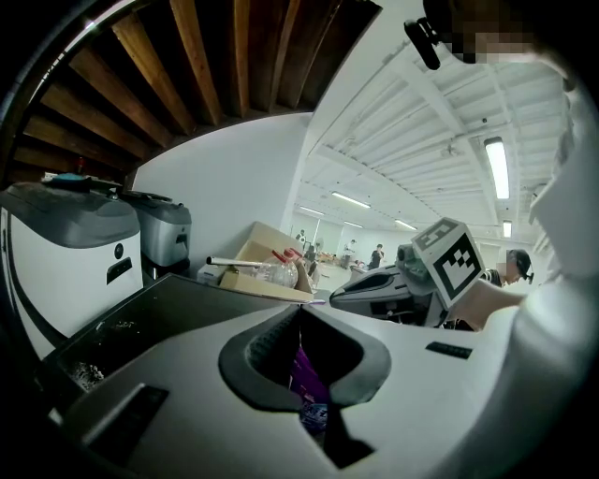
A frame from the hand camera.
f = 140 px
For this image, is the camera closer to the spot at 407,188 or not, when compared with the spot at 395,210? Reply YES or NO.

YES.

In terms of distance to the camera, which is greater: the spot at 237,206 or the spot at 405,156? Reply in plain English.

I'd go with the spot at 405,156.

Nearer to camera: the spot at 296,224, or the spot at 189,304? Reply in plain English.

The spot at 189,304 is nearer the lens.

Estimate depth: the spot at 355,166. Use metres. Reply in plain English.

I'd say 2.27 meters.

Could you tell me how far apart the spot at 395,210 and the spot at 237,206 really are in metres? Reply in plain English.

Roughly 4.41 meters.

